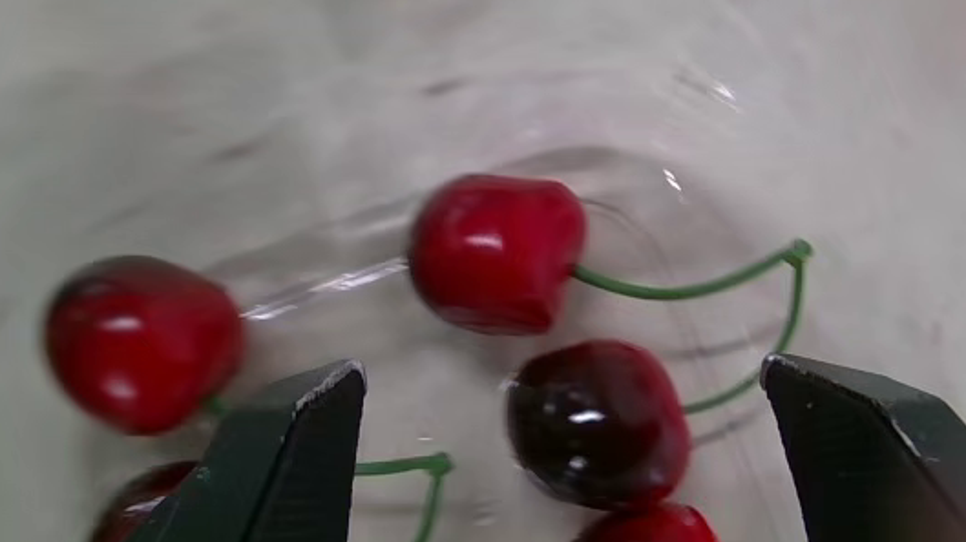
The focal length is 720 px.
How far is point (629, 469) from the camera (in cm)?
11.8
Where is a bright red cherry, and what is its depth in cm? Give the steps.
Position in the image: (497, 254)
Edges: (410, 247), (577, 261)
Size in pixels = √((577 - 410)² + (261 - 247)²) = 168 px
Physical size ≈ 3.1 cm
Depth = focal length · physical size / size in pixels = 720 · 3.1 / 168 = 13.3 cm
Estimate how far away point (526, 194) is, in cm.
12.8
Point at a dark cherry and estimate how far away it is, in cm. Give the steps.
Position in the image: (599, 422)
Edges: (511, 448), (681, 405)
Size in pixels = √((681 - 511)² + (448 - 405)²) = 175 px
Physical size ≈ 3.0 cm
Depth = focal length · physical size / size in pixels = 720 · 3.0 / 175 = 12.3 cm
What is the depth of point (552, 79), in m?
0.144
